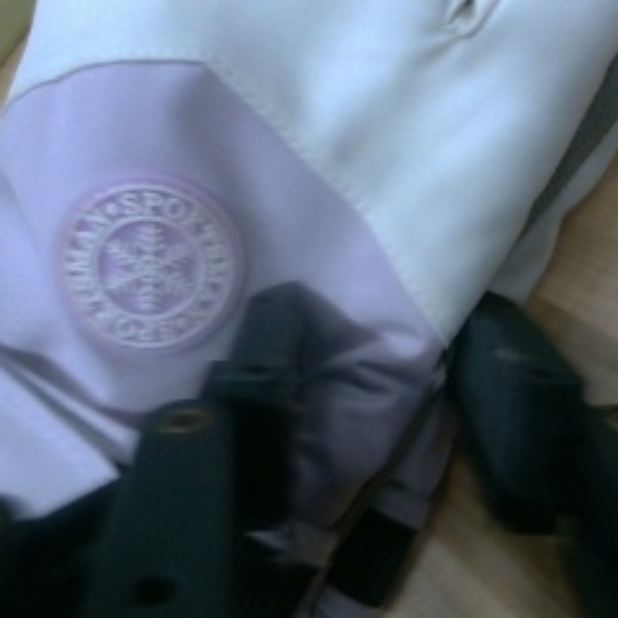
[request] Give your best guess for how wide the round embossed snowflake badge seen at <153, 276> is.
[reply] 3 cm.
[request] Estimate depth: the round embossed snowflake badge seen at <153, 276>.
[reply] 9 cm.
